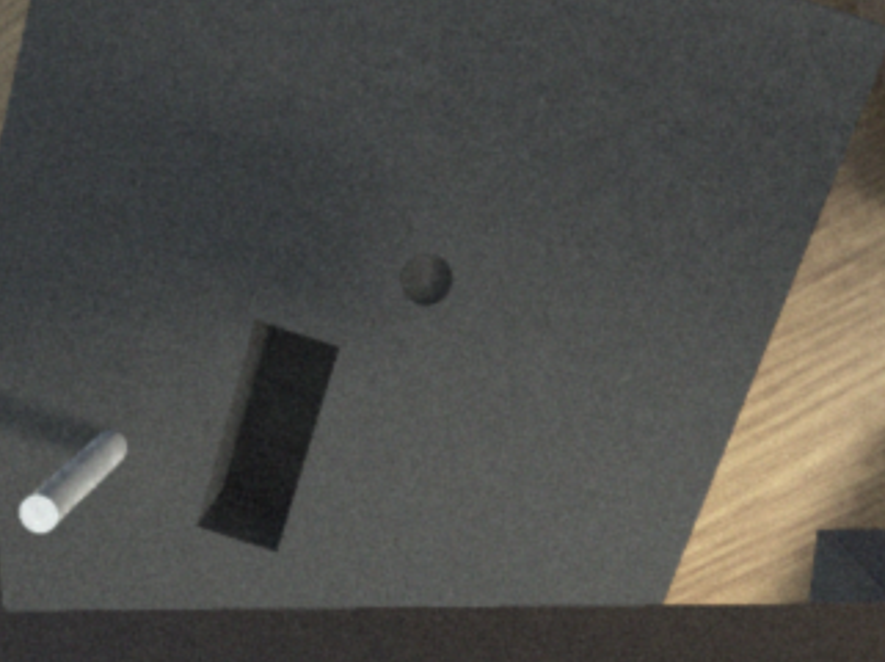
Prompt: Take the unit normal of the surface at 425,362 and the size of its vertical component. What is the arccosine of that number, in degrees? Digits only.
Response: 0

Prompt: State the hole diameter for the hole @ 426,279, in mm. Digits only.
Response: 9

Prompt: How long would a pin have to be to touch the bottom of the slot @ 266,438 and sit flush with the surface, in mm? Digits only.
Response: 24

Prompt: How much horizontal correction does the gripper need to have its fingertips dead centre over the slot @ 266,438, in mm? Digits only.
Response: 33

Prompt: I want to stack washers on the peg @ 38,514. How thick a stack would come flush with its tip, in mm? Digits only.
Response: 39

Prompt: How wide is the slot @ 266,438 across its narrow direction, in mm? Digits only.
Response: 16

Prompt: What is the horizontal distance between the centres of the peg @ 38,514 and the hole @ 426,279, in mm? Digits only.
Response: 66

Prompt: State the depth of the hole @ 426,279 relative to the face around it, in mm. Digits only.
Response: 4

